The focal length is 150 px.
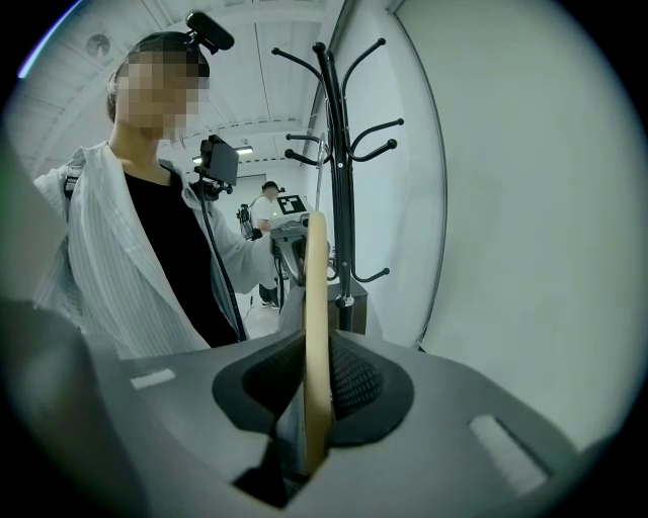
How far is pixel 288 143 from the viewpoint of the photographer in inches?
113.93

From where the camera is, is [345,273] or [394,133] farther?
[394,133]

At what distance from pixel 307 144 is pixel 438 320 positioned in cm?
351.8

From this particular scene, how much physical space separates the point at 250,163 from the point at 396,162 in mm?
4535

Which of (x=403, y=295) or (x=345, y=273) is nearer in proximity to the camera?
(x=345, y=273)

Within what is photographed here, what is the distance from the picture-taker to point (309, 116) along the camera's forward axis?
1.760 m

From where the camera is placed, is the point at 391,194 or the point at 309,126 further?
the point at 309,126

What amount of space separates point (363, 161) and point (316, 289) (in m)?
0.347

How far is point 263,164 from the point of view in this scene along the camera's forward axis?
3.821m

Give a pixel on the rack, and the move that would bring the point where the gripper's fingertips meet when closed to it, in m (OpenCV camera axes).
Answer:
[340,153], offset (0.050, -0.311, 0.229)

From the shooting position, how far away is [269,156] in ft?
11.593

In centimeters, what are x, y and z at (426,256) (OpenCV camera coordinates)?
(46.8, -0.4, 61.6)

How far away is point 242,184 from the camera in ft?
12.723

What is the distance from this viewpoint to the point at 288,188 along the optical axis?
13.231 ft

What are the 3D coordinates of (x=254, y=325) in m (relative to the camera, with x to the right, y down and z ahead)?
(-0.874, 0.868, 1.759)

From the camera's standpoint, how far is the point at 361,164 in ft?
3.103

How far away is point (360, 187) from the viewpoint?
40.21 inches

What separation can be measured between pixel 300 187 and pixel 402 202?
3.932 m

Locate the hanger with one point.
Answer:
(315,289)
